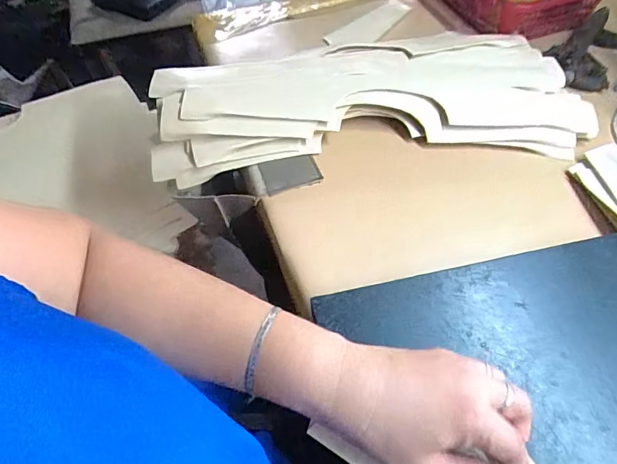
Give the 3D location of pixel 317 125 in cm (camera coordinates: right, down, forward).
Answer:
(0.9, -11.7, 47.0)

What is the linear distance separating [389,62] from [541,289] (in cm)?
31.6

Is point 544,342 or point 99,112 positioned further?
point 99,112

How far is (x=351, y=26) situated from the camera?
634 millimetres

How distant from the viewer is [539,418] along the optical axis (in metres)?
0.295

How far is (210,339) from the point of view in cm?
27.1

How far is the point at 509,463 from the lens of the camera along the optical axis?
0.251 meters

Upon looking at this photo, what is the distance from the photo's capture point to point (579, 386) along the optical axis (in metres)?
0.306

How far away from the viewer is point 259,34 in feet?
2.113

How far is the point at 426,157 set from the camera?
47.9 cm

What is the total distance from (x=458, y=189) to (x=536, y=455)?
253mm

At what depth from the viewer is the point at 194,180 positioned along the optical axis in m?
0.469

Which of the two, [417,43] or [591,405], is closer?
[591,405]

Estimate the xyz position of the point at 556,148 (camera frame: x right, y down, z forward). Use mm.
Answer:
(275, -93, 474)

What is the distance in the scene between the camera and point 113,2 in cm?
125.1

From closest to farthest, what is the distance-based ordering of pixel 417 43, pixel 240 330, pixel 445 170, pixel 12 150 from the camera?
pixel 240 330 < pixel 445 170 < pixel 417 43 < pixel 12 150

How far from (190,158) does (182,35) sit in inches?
38.41

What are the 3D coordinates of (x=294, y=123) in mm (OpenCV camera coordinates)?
(-15, -117, 466)

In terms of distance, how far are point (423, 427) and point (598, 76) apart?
526 mm

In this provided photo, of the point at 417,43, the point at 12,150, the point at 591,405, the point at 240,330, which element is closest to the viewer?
the point at 240,330

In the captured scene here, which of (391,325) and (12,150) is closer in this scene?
(391,325)

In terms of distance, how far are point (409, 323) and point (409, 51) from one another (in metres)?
0.368

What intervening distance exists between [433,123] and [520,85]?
121 millimetres
